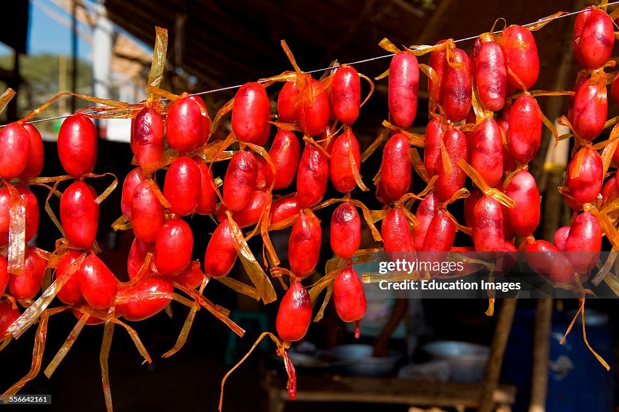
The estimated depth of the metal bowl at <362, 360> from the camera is 3.61 m.
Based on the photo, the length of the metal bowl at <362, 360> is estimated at 0.34 m.
